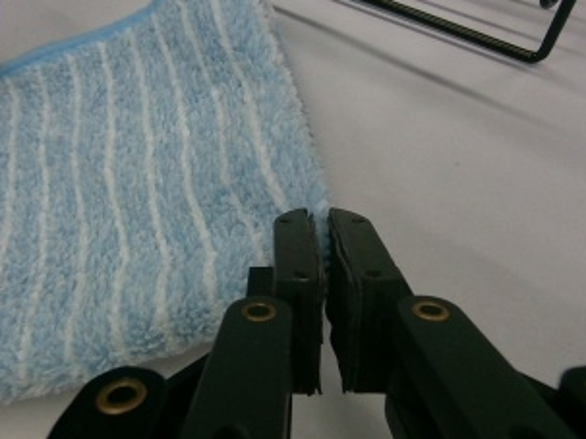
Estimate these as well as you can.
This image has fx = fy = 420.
The z-distance from the camera to point (x=383, y=285) is 7.4cm.
Relative to the camera, point (x=325, y=84) sits at a depth of 17.7cm.
The distance between the lens and point (x=333, y=291) is 8.9cm.
Comparing point (x=29, y=356) and point (x=275, y=147), the more distant object is point (x=275, y=147).
The distance between the lens and point (x=554, y=341) is 11.8cm.
Point (x=151, y=310) appears at a camera distance of 11.1cm.
The 3D distance between point (x=151, y=310) and point (x=333, y=291) comes to 5.2cm.
